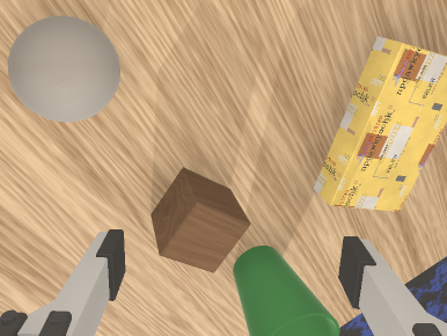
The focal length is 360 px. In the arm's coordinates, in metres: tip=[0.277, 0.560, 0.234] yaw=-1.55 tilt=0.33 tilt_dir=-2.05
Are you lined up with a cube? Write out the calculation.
Cube: pixel (198, 221)
Where the gripper would land: (167, 113)
Offset right in the picture ≈ 0.013 m
Offset up in the picture ≈ -0.074 m
Picture right, in the arm's axes = (cos(yaw), sin(yaw)) = (cos(-1.55), sin(-1.55)) = (0.021, -1.000)
Picture up, in the arm's axes = (-sin(yaw), cos(yaw)) = (1.000, 0.021)
Move = offset right × picture right + offset up × picture up = 0.013 × (0.021, -1.000) + (-0.074) × (1.000, 0.021) = (-0.074, -0.015) m
New position = tip + move = (0.277, 0.560) + (-0.074, -0.015) = (0.203, 0.545) m
Distance to move = √((-0.074)² + (-0.015)²) = 0.076 m
Lined up (within 0.02 m)? 0.076 ≥ 0.02, so no
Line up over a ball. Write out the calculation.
Ball: pixel (64, 69)
Where the gripper would land: (167, 113)
Offset right in the picture ≈ -0.071 m
Offset up in the picture ≈ 0.062 m
Picture right, in the arm's axes = (cos(yaw), sin(yaw)) = (cos(-1.55), sin(-1.55)) = (0.021, -1.000)
Picture up, in the arm's axes = (-sin(yaw), cos(yaw)) = (1.000, 0.021)
Move = offset right × picture right + offset up × picture up = -0.071 × (0.021, -1.000) + 0.062 × (1.000, 0.021) = (0.061, 0.072) m
New position = tip + move = (0.277, 0.560) + (0.061, 0.072) = (0.338, 0.632) m
Distance to move = √(0.061² + 0.072²) = 0.094 m
Lined up before the move (within 0.02 m)? 0.094 ≥ 0.02, so no
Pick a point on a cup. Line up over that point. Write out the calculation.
Cup: pixel (277, 307)
Where the gripper would land: (167, 113)
Offset right in the picture ≈ 0.081 m
Offset up in the picture ≈ -0.165 m
Picture right, in the arm's axes = (cos(yaw), sin(yaw)) = (cos(-1.55), sin(-1.55)) = (0.021, -1.000)
Picture up, in the arm's axes = (-sin(yaw), cos(yaw)) = (1.000, 0.021)
Move = offset right × picture right + offset up × picture up = 0.081 × (0.021, -1.000) + (-0.165) × (1.000, 0.021) = (-0.163, -0.084) m
New position = tip + move = (0.277, 0.560) + (-0.163, -0.084) = (0.114, 0.476) m
Distance to move = √((-0.163)² + (-0.084)²) = 0.183 m
Lined up before the move (within 0.02 m)? 0.183 ≥ 0.02, so no
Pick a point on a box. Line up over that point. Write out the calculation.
Box: pixel (390, 125)
Where the gripper would land: (167, 113)
Offset right in the picture ≈ 0.209 m
Offset up in the picture ≈ -0.020 m
Picture right, in the arm's axes = (cos(yaw), sin(yaw)) = (cos(-1.55), sin(-1.55)) = (0.021, -1.000)
Picture up, in the arm's axes = (-sin(yaw), cos(yaw)) = (1.000, 0.021)
Move = offset right × picture right + offset up × picture up = 0.209 × (0.021, -1.000) + (-0.020) × (1.000, 0.021) = (-0.016, -0.209) m
New position = tip + move = (0.277, 0.560) + (-0.016, -0.209) = (0.261, 0.351) m
Distance to move = √((-0.016)² + (-0.209)²) = 0.210 m
Lined up before the move (within 0.02 m)? 0.210 ≥ 0.02, so no
